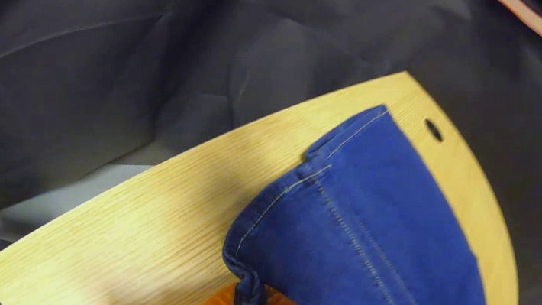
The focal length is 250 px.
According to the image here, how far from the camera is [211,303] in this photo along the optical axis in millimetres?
94

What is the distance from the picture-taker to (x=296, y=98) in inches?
30.35

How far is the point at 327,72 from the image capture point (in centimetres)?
66.6

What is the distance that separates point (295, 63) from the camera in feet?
2.20

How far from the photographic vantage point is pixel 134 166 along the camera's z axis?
976 mm

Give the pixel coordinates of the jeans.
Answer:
(366, 251)

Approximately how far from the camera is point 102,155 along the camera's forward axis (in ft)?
2.46

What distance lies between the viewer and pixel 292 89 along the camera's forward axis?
74.4cm

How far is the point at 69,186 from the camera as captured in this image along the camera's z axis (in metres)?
0.80
